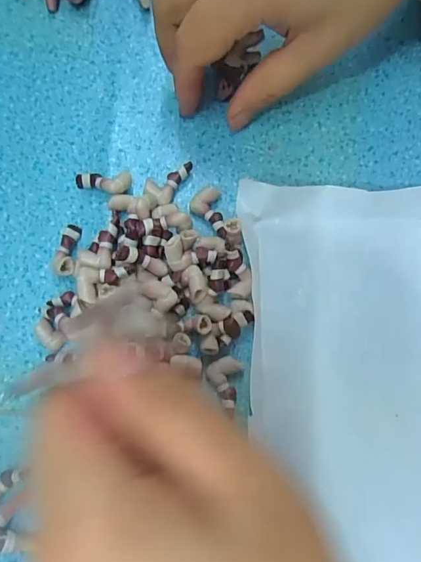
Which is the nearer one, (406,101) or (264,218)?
(264,218)

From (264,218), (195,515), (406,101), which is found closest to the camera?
(195,515)

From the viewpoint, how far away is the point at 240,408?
0.201 m

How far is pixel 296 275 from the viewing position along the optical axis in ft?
0.730

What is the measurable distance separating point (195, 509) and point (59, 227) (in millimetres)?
174

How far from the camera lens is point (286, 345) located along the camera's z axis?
0.681 ft

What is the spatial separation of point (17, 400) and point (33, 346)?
0.027m

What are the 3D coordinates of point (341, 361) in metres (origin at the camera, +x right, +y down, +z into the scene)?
(0.064, 0.041, 0.208)

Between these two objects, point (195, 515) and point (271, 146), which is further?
point (271, 146)

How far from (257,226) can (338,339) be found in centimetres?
7.1

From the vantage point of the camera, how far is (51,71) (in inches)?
10.00

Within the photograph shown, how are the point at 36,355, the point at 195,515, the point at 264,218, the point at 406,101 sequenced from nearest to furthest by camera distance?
the point at 195,515 < the point at 36,355 < the point at 264,218 < the point at 406,101

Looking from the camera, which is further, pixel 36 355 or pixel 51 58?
pixel 51 58

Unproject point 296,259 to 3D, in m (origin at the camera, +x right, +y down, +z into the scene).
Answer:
(0.044, -0.009, 0.225)

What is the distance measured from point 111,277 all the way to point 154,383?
4.03 inches

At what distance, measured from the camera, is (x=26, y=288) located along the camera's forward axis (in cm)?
21.6

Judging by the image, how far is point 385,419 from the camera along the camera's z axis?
7.87 inches

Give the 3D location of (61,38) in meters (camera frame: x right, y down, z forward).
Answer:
(-0.088, -0.139, 0.262)

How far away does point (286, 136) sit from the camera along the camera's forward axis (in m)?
0.245

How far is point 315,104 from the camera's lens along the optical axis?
250 millimetres

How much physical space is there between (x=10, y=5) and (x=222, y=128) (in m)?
0.150

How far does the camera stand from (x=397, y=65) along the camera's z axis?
0.859 feet

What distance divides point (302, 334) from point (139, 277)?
0.085 m
